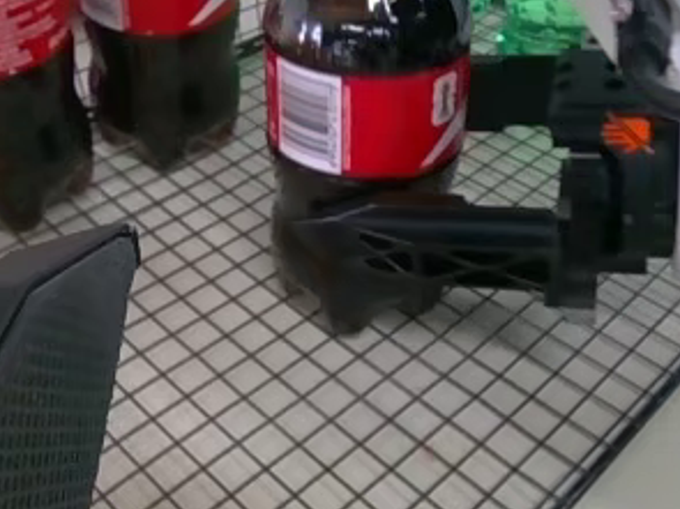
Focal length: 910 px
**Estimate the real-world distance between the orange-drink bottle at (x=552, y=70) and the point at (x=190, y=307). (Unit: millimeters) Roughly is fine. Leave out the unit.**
Can't see any orange-drink bottle.

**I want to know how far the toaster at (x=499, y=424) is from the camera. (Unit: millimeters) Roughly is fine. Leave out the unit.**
Toaster not visible.

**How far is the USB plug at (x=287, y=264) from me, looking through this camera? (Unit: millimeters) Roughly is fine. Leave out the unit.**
Can't see any USB plug.

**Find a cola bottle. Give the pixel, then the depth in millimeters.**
(x=365, y=42), 238mm

